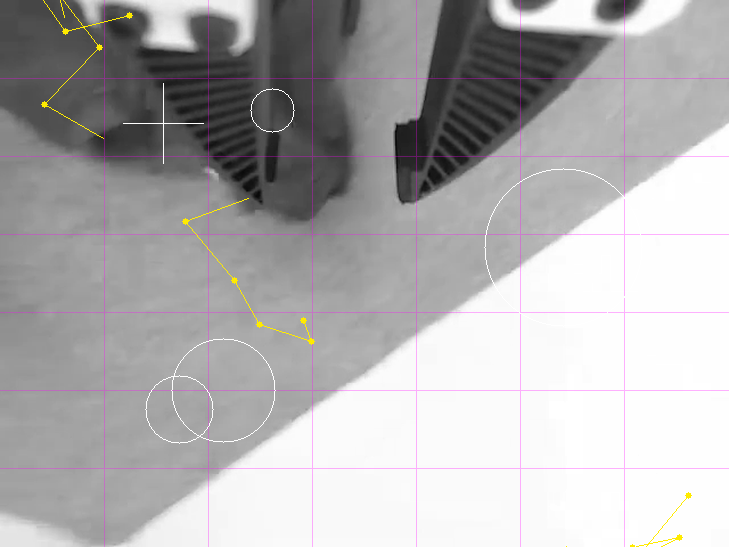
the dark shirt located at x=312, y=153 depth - 0.330 m
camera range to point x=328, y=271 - 0.438 m
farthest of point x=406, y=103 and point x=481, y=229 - point x=481, y=229
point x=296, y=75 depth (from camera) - 0.302 m
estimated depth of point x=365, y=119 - 0.367 m
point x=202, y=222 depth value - 0.392 m
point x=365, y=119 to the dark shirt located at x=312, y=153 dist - 0.060 m
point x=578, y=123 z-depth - 0.399 m
